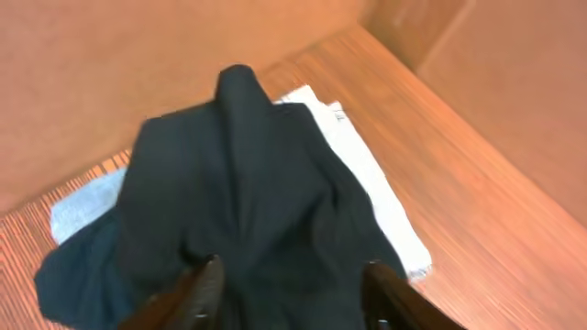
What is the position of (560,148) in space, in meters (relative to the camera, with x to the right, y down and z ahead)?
(0.311, -0.021, 0.346)

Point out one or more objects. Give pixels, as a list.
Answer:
- black clothes [238, 183]

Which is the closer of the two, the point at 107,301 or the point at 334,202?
the point at 107,301

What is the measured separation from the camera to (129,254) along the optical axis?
21.9cm

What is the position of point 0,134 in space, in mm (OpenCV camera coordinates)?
(-226, -24, 226)

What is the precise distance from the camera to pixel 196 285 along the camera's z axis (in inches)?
2.85

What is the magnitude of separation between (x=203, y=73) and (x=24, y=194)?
0.690ft

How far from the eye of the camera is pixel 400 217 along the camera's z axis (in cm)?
29.6

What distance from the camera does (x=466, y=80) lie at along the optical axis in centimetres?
38.7

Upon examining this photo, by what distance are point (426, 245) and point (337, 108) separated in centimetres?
18.1

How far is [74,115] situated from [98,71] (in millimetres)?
50

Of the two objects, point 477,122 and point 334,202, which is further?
point 477,122

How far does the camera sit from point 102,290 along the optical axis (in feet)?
0.690

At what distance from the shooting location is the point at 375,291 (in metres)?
0.081

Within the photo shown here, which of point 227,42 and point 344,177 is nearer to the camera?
point 344,177

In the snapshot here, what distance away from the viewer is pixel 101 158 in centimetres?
31.9

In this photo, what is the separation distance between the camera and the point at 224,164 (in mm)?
264

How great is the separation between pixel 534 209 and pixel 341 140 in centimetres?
27.2
